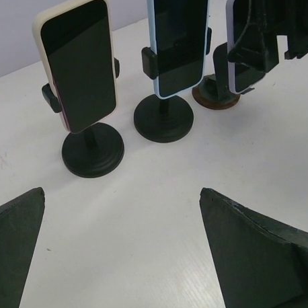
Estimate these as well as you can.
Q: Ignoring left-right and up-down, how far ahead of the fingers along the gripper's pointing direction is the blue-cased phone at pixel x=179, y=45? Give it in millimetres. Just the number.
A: 234
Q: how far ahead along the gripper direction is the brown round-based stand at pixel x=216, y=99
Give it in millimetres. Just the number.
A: 334
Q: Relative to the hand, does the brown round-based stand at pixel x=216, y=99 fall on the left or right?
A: right
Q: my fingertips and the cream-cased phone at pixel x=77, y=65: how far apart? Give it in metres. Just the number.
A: 0.166
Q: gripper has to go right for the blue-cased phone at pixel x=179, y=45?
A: yes
